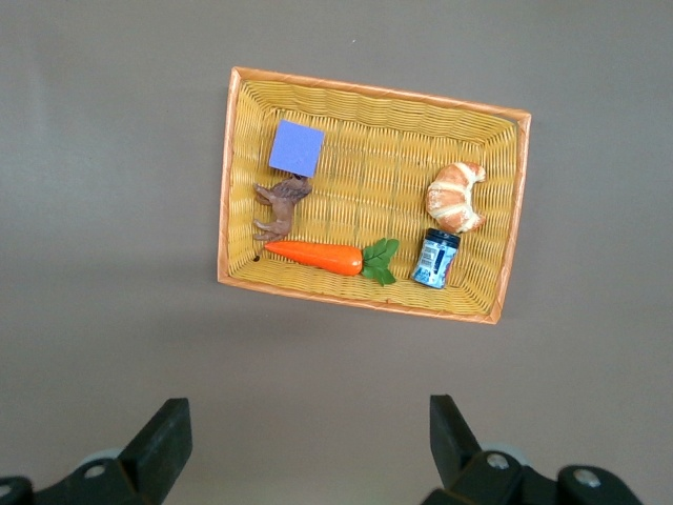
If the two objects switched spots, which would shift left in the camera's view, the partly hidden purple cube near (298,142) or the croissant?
The croissant.
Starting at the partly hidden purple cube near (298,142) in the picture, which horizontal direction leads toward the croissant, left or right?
Right.
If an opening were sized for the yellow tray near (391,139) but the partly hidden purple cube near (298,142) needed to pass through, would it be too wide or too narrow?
Too wide.
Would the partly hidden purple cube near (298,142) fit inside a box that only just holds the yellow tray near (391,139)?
Yes.
